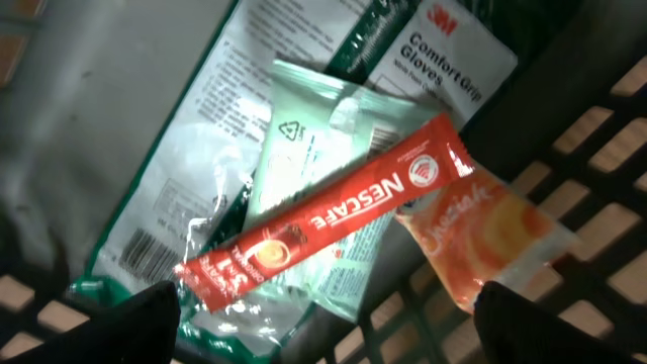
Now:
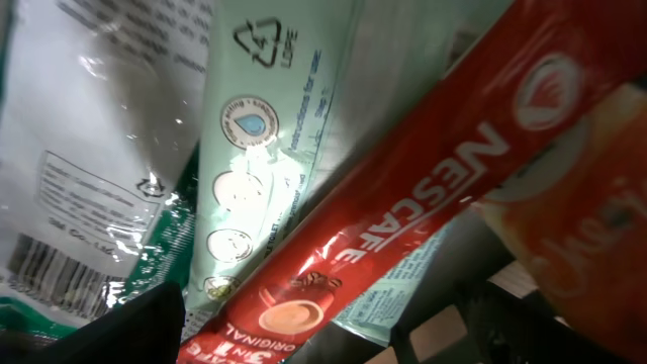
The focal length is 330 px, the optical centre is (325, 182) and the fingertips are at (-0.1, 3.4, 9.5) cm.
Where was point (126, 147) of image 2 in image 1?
[212, 177]
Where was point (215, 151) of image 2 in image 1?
[262, 178]
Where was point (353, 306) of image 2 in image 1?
[330, 279]
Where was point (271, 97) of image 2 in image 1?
[292, 153]
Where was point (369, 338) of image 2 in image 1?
[341, 315]
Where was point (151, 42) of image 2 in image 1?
[236, 127]
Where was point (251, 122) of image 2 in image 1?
[282, 165]
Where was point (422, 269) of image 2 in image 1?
[370, 255]
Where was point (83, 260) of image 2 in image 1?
[170, 245]
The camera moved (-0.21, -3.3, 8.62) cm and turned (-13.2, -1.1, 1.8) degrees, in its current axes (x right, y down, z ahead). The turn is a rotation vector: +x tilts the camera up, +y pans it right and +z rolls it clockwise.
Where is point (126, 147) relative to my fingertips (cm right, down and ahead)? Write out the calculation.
Same point in image 1: (212, 177)
Lens distortion: small
Corrected for the turn = (212, 177) rotated by (13.2, 1.1, -1.8) degrees = (215, 103)
Parallax in x = 215 - 126 = 89 px
Pixels from centre = 215 - 325 = -110 px
Depth = (focal length × move right - pixels from centre × move ahead) / parallax = (330 × (-0.21) - (-110) × 8.62) / 89 = (-69.3 - (-948.2)) / 89 = 878.9 / 89 = 9.9 cm
Right of the camera = (x - centre x) × depth / focal length = (126 - 325) × 9.9 / 330 = -6.0 cm
Down from the camera = (y - centre y) × depth / focal length = (147 - 182) × 9.9 / 330 = -1.1 cm
From the fingertips = (right, down, depth) - fingertips = (-6.0, -1.1, 9.9) - (-0.1, 3.4, 9.5) = (-5.9, -4.5, 0.4) cm
Between the fingers? no
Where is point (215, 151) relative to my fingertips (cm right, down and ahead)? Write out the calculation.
Same point in image 1: (262, 178)
Lens distortion: small
Corrected for the turn = (262, 178) rotated by (13.2, 1.1, -1.8) degrees = (266, 103)
Parallax in x = 266 - 215 = 51 px
Pixels from centre = 266 - 325 = -59 px
Depth = (focal length × move right - pixels from centre × move ahead) / parallax = (330 × (-0.21) - (-59) × 8.62) / 51 = (-69.3 - (-508.58)) / 51 = 439.28 / 51 = 8.6 cm
Right of the camera = (x - centre x) × depth / focal length = (215 - 325) × 8.6 / 330 = -2.9 cm
Down from the camera = (y - centre y) × depth / focal length = (151 - 182) × 8.6 / 330 = -0.8 cm
From the fingertips = (right, down, depth) - fingertips = (-2.9, -0.8, 8.6) - (-0.1, 3.4, 9.5) = (-2.8, -4.2, -0.9) cm
Between the fingers? no
